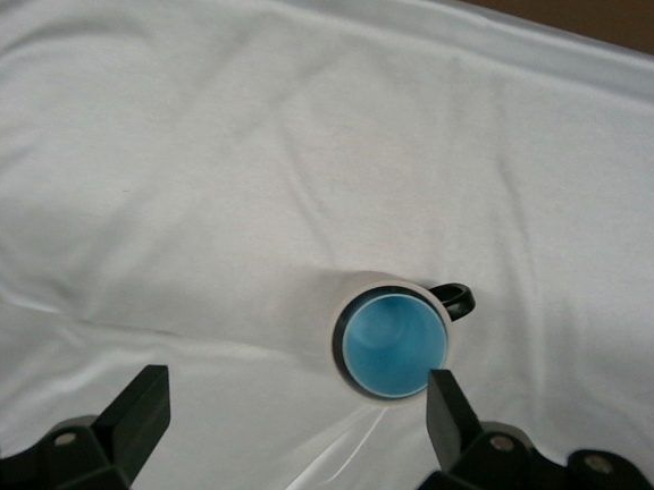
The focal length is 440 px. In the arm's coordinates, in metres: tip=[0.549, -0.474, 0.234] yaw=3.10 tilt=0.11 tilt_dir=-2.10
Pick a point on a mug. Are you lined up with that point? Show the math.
Mug: at (393, 324)
Spot straight below the gripper: (303, 293)
Offset right in the picture ~ 0.079 m
Offset up in the picture ~ -0.028 m
Picture right, in the arm's axes = (cos(yaw), sin(yaw)) = (cos(3.10), sin(3.10)) = (-0.999, 0.042)
Picture up, in the arm's axes = (-sin(yaw), cos(yaw)) = (-0.042, -0.999)
Move = offset right * picture right + offset up * picture up = 0.079 * (-0.999, 0.042) + (-0.028) * (-0.042, -0.999) = (-0.078, 0.031) m
Target = tip + move = (0.549, -0.474) + (-0.078, 0.031) = (0.471, -0.443) m
Length of the move = sqrt((-0.078)**2 + 0.031**2) = 0.084 m
Lined up (within 0.02 m)? 0.084 >= 0.02, so no
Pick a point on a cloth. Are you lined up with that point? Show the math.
Cloth: at (208, 132)
Spot straight below the gripper: (303, 293)
Offset right in the picture ~ -0.082 m
Offset up in the picture ~ 0.149 m
Picture right, in the arm's axes = (cos(yaw), sin(yaw)) = (cos(3.10), sin(3.10)) = (-0.999, 0.042)
Picture up, in the arm's axes = (-sin(yaw), cos(yaw)) = (-0.042, -0.999)
Move = offset right * picture right + offset up * picture up = -0.082 * (-0.999, 0.042) + 0.149 * (-0.042, -0.999) = (0.076, -0.152) m
Target = tip + move = (0.549, -0.474) + (0.076, -0.152) = (0.625, -0.626) m
Length of the move = sqrt(0.076**2 + (-0.152)**2) = 0.170 m
Lined up (within 0.02 m)? 0.170 >= 0.02, so no
